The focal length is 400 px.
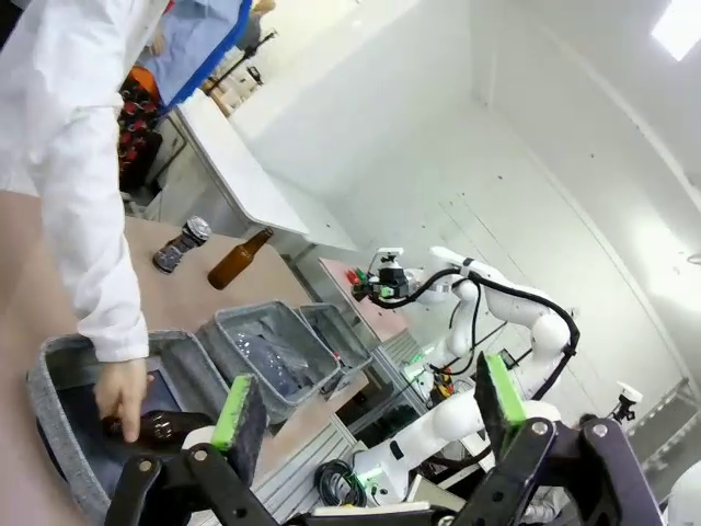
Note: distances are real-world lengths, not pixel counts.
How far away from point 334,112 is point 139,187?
146.0cm

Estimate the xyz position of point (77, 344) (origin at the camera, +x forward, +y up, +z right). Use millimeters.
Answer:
(394, -91, -332)

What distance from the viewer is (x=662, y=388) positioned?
9.769 ft

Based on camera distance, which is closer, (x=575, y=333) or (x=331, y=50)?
(x=575, y=333)

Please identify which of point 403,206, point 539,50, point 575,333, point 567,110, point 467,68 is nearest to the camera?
point 575,333

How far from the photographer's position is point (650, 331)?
10.024 ft

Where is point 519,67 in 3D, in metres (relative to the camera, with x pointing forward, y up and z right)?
(2.593, 1.553, 1.292)

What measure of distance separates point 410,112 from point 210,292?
9.358 ft

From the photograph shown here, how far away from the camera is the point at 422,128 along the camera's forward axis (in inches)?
146.38

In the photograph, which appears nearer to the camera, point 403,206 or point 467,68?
point 467,68

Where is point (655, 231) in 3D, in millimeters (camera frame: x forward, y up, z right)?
(2390, 288, 2313)

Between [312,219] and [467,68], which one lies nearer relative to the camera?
[312,219]

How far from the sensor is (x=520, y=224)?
347.7 cm

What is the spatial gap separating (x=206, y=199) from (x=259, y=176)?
0.537 meters

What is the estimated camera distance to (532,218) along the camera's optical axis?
3.441 m

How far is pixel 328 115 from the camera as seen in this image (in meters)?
2.557

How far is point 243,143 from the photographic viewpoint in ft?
7.448

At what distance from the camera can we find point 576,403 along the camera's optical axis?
3.259 meters

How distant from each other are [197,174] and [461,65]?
2321 millimetres

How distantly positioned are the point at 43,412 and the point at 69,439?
0.051 m

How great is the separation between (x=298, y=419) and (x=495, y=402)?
2.513ft

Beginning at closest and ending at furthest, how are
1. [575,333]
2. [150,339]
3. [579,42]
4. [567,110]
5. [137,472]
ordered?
[137,472]
[150,339]
[575,333]
[579,42]
[567,110]

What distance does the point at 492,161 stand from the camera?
3.555 m
